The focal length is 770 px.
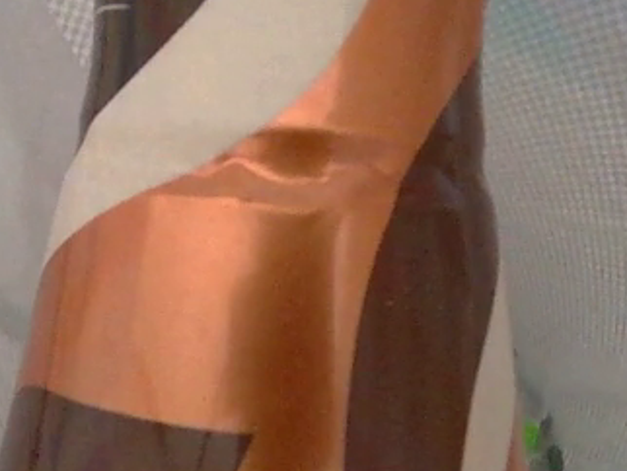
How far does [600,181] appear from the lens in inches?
8.46

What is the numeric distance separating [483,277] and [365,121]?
0.052 feet

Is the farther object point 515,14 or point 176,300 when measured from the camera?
point 515,14

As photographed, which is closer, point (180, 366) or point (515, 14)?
point (180, 366)

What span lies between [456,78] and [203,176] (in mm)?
22

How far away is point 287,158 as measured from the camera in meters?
0.059

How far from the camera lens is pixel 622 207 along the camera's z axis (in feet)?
0.705

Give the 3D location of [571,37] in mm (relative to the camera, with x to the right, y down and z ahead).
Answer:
(59, -45, 187)

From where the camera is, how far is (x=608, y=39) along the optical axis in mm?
182

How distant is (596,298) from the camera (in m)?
0.246

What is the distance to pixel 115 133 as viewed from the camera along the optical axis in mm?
62

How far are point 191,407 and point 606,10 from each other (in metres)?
0.154

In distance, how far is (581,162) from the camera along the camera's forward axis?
0.706 ft

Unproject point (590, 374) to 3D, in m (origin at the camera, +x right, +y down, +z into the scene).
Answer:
(0.097, 0.049, 0.275)

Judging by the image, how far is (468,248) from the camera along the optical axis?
0.203ft

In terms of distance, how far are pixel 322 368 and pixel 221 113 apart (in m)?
0.021

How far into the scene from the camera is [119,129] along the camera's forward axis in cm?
6.2

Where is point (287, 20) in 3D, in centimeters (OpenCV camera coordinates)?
(-0.2, -1.6, 6.0)

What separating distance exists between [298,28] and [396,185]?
0.014 meters

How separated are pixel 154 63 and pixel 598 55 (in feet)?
0.492
